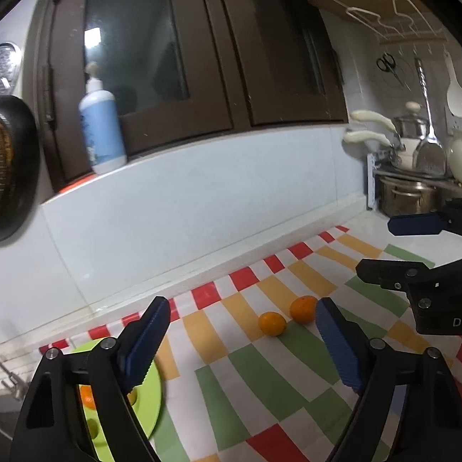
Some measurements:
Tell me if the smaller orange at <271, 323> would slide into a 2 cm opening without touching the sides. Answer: No
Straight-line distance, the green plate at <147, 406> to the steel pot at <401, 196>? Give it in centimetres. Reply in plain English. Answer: roughly 63.7 cm
